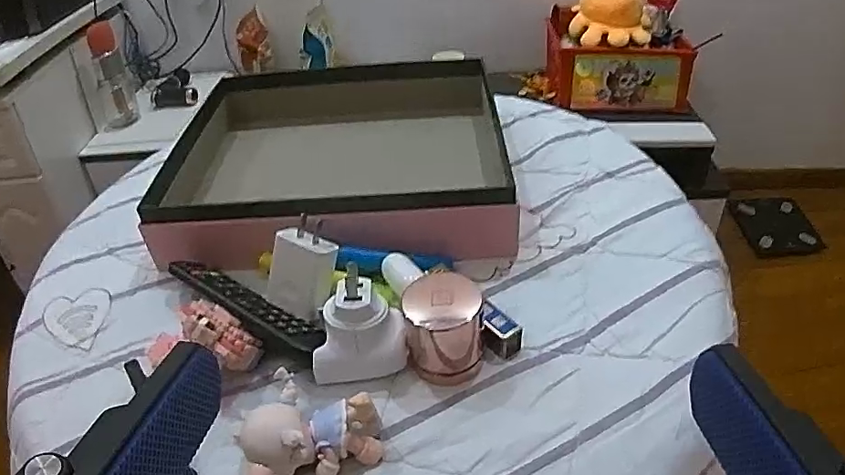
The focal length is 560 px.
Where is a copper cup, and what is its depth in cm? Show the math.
Location: (440, 304)
Endpoints: (439, 384), (441, 270)
Span in the image = sqrt((441 - 439)^2 + (384 - 270)^2) = 114 px
Physical span ≈ 6.7 cm
Distance = focal length * physical span / span in the image = 560 * 6.7 / 114 = 32.9 cm
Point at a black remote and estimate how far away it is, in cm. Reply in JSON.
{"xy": [277, 328], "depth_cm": 32.3}
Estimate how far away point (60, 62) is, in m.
1.06
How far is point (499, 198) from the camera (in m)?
0.39
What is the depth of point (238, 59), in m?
1.44
